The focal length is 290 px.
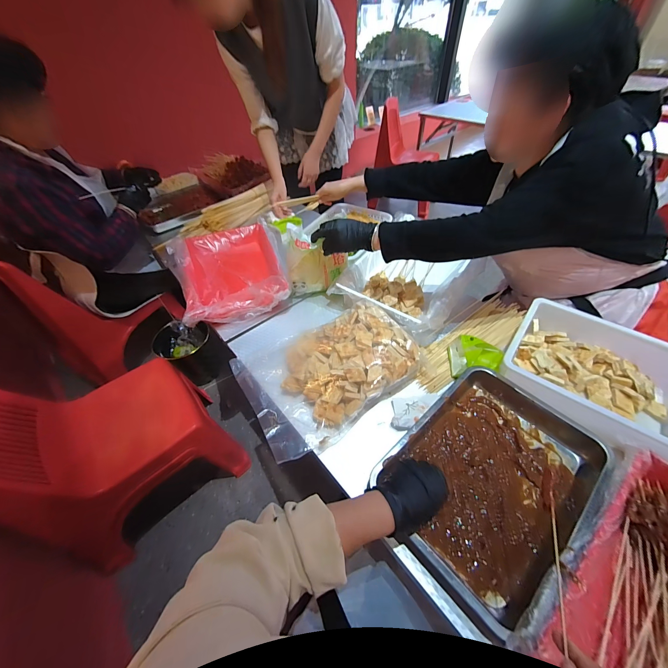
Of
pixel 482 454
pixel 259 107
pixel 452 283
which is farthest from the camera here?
pixel 259 107

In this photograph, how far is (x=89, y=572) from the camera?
78.0 cm

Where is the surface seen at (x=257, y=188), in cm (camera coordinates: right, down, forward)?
(-32.3, -61.0, 120.9)

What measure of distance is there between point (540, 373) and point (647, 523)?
0.27m

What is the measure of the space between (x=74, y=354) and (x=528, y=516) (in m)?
1.47

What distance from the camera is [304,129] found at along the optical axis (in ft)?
3.74

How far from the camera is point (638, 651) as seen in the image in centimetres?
34.7

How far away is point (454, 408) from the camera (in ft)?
1.91

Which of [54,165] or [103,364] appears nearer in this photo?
[54,165]

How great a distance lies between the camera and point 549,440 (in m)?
0.53

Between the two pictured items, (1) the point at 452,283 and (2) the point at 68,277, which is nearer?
(1) the point at 452,283

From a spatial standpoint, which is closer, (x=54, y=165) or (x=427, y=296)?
(x=427, y=296)

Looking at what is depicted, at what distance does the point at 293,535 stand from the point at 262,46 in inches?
48.78

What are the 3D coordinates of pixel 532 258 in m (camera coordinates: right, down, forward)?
(0.480, -0.182, 0.696)

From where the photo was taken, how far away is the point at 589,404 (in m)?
0.48

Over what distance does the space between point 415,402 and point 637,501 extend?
345 mm

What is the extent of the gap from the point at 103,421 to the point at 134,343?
22.64 inches

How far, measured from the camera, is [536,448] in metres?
0.53

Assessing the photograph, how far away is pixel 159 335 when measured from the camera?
3.968 feet

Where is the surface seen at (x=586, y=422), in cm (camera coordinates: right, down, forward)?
(42.9, 15.0, 48.9)

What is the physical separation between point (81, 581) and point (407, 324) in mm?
1055

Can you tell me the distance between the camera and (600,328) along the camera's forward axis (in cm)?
60.5

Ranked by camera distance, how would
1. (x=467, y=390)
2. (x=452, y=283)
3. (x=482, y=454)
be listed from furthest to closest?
1. (x=452, y=283)
2. (x=467, y=390)
3. (x=482, y=454)
